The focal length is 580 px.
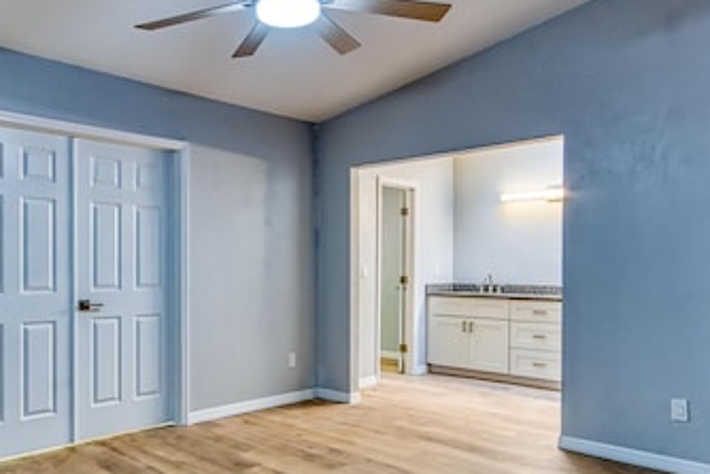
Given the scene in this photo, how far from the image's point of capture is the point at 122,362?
13.2 ft

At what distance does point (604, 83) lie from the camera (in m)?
3.95

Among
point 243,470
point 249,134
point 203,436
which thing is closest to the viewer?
point 243,470

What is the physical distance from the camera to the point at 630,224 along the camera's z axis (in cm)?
384

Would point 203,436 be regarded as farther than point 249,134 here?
No

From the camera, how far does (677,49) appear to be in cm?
371

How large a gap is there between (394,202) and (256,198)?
269 centimetres

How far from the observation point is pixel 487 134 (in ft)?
14.4

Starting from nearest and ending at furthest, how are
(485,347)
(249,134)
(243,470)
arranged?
(243,470)
(249,134)
(485,347)

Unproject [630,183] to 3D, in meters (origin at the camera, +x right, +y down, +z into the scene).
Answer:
(1.69, -0.32, 3.84)

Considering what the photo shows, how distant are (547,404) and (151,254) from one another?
142 inches

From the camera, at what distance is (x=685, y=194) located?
3653 mm

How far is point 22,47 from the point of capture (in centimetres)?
342

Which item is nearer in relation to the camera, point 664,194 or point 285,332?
point 664,194

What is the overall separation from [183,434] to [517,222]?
4.52 metres

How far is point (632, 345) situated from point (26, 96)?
411 centimetres

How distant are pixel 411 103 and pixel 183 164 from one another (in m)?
1.91

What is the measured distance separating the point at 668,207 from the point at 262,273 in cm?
299

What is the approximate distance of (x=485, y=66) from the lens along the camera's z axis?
444 centimetres

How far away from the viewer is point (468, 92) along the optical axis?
453cm

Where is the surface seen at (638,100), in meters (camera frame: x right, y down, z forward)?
(1.72, -0.82, 3.82)

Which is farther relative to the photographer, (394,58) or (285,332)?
(285,332)

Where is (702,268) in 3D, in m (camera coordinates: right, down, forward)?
(1.99, 0.20, 3.58)
